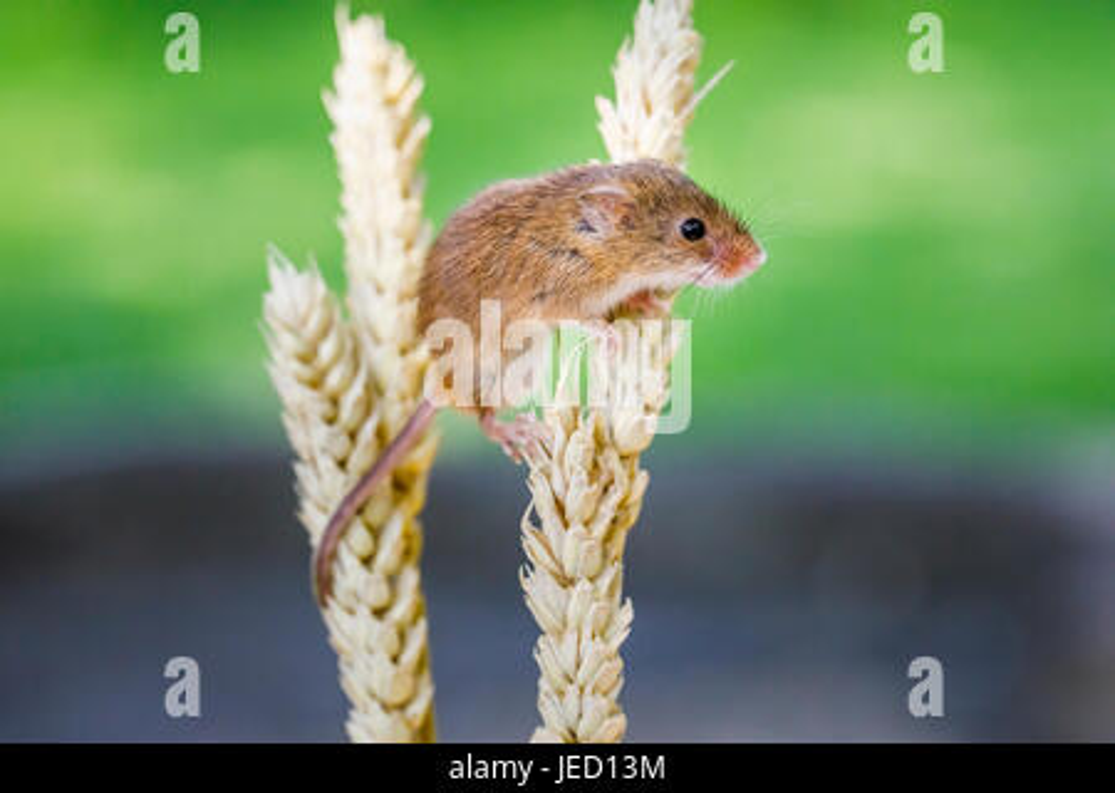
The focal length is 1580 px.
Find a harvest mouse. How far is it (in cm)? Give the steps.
Position in the image: (561, 273)
Edge pixels: (313, 561), (690, 179)
Size in the image = sqrt((690 - 313)^2 + (561 - 179)^2) = 537 px
Actual size: about 6.6 cm
Depth = focal length * actual size / size in the image = 1580 * 6.6 / 537 = 19.4 cm
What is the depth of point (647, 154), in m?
0.17
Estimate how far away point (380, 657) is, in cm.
18.9
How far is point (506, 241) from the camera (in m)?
0.20
